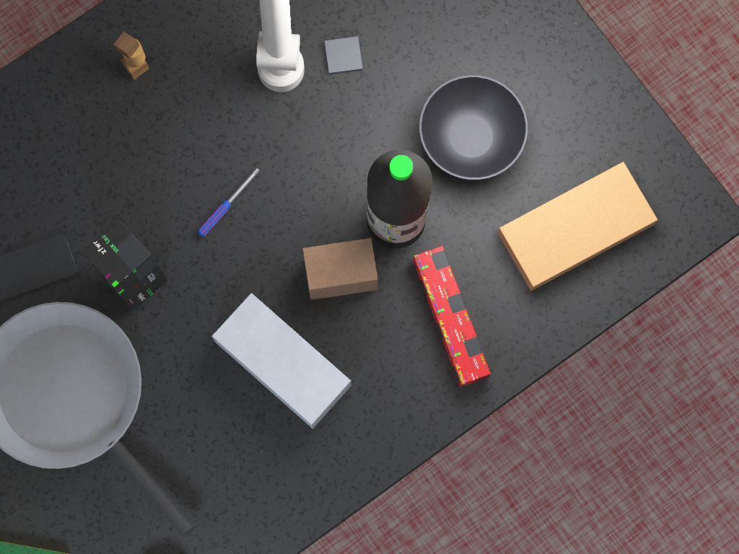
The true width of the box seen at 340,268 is 0.10m.
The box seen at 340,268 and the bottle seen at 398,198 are 0.20m apart.
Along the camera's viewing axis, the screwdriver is 2.38m out.
